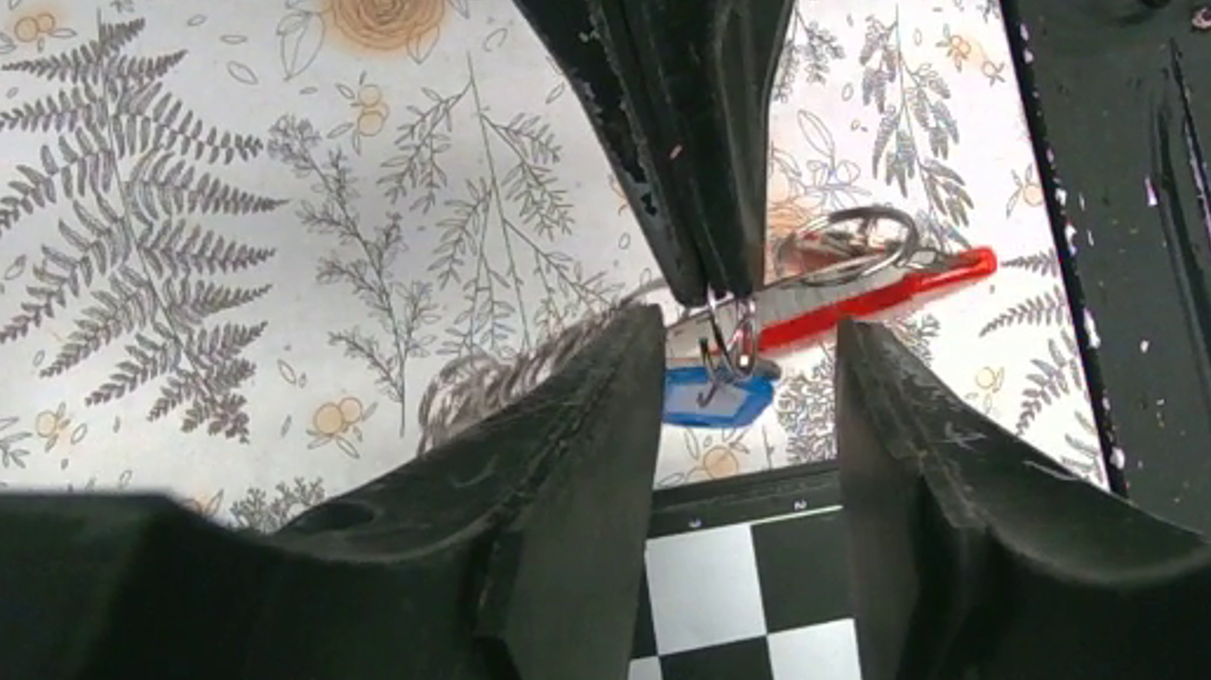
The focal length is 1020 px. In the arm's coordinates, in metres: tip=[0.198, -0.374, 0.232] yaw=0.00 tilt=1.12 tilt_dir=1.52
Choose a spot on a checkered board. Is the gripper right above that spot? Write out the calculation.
Checkered board: at (741, 671)
Going straight down, the gripper lands at: (686, 416)
Gap right in the image ≈ 0.019 m
Gap up in the image ≈ -0.082 m
Image right, in the arm's axes = (cos(yaw), sin(yaw)) = (cos(0.00), sin(0.00)) = (1.000, 0.000)
Image up, in the arm's axes = (-sin(yaw), cos(yaw)) = (0.000, 1.000)
Move = gap right · image right + gap up · image up = 0.019 · (1.000, 0.000) + (-0.082) · (0.000, 1.000) = (0.019, -0.082) m
New position = tip + move = (0.198, -0.374) + (0.019, -0.082) = (0.217, -0.456) m
Length of the move = √(0.019² + (-0.082)²) = 0.084 m
Lined up (within 0.02 m)? 0.084 ≥ 0.02, so no
